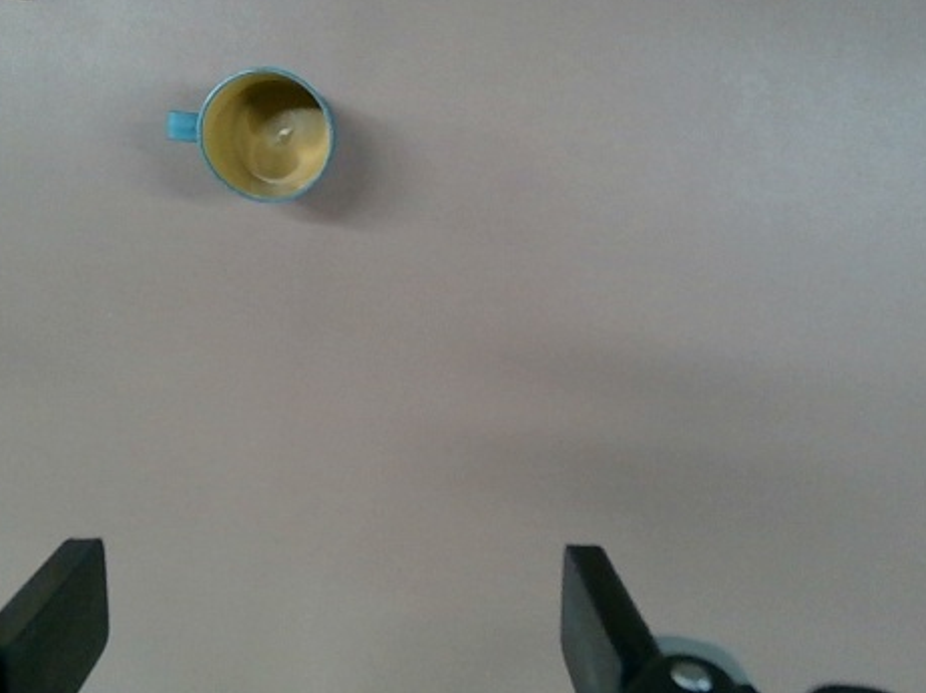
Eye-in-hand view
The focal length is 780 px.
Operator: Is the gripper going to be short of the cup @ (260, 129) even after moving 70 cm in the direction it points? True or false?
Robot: false
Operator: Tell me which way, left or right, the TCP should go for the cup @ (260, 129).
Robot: The answer is left.
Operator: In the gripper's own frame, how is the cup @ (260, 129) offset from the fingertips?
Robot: The gripper should go 8.1 cm to the left, 12.0 cm up and 41.8 cm forward.
